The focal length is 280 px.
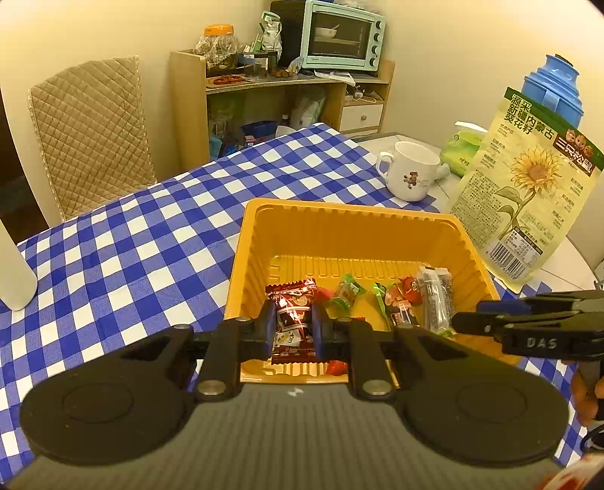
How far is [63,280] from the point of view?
273 mm

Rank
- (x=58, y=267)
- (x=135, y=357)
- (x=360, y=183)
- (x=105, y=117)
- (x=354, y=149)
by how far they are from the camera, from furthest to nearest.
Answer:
(x=105, y=117)
(x=354, y=149)
(x=360, y=183)
(x=58, y=267)
(x=135, y=357)

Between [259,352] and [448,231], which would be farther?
[448,231]

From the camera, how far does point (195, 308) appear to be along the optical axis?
0.919 feet

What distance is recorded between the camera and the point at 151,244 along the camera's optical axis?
33.7cm

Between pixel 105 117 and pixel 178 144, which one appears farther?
pixel 178 144

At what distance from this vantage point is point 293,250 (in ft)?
1.13

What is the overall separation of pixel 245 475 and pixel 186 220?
37.5cm

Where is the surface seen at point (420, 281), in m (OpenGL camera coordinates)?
(0.145, -0.050, -0.299)

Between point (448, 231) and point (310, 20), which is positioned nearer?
point (448, 231)

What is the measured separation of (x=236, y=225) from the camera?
377mm

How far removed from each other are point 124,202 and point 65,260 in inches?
5.52

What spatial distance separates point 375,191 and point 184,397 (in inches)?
18.23

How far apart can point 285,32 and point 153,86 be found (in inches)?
22.95

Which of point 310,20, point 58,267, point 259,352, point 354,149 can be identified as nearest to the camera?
point 259,352

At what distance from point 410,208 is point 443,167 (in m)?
0.19

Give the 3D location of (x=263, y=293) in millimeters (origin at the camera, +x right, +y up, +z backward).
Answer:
(-32, -57, -286)

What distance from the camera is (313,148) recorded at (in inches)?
21.32

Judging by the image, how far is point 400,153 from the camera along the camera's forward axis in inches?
16.37

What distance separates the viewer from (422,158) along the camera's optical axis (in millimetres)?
436

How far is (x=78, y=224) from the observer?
34.4cm

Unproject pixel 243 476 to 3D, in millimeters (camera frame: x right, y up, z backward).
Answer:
(-9, -41, -34)

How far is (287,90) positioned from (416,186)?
3.631ft
